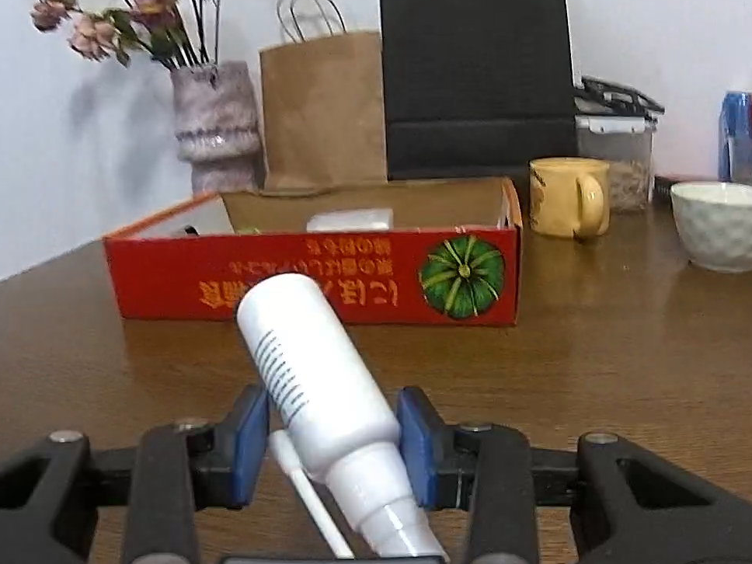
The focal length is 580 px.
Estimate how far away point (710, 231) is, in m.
0.431
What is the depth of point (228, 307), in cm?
43.9
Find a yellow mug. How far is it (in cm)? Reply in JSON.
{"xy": [566, 188], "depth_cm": 58.8}
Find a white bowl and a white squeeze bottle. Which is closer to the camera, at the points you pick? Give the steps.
White bowl: at (726, 223), depth ≈ 41.5 cm
White squeeze bottle: at (342, 426), depth ≈ 12.8 cm
Compare the depths: 12.8 < 41.5
Closer: white squeeze bottle
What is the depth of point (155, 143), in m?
1.016
